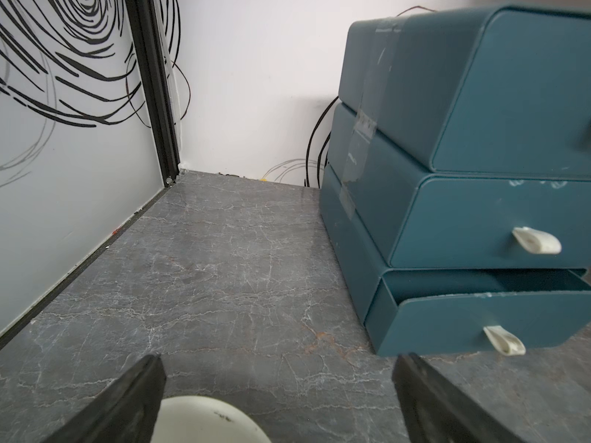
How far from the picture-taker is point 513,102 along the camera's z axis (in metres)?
0.141

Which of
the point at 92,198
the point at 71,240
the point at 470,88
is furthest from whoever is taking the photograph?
the point at 92,198

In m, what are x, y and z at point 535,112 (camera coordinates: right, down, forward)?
(0.129, -0.055, 0.145)

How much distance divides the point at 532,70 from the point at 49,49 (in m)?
0.423

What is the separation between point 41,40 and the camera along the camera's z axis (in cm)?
24.8

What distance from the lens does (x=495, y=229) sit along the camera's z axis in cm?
18.6

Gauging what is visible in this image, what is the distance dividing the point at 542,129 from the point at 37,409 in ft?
1.192

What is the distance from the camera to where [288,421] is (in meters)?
0.177

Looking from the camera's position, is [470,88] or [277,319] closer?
[470,88]

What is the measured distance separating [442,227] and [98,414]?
198mm

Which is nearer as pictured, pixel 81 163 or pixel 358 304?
pixel 358 304

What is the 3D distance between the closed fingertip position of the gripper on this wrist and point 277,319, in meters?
0.152

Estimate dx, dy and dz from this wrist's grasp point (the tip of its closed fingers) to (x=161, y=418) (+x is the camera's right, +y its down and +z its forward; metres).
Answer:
(-0.065, 0.047, 0.032)

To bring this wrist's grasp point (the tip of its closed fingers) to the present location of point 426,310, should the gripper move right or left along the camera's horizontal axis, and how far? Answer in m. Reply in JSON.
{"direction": "right", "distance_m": 0.104}

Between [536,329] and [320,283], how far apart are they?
18.8 centimetres

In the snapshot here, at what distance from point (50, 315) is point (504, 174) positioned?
1.231 ft

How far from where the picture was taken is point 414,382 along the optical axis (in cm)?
8.6

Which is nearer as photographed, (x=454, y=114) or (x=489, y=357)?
(x=454, y=114)

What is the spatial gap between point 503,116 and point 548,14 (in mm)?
41

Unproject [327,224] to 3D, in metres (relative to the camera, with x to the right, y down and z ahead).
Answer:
(0.043, 0.004, 0.355)

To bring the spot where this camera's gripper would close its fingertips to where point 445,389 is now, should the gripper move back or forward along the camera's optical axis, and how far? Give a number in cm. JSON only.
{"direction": "back", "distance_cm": 2.0}

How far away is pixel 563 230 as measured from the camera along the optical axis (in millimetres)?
195

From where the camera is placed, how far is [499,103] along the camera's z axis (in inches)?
5.51

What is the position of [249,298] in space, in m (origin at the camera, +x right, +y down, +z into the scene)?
(-0.050, 0.076, 0.255)

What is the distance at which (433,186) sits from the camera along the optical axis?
6.35 inches

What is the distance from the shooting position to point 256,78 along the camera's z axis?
0.434 meters

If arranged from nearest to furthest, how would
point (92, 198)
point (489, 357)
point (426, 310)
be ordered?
point (426, 310), point (489, 357), point (92, 198)
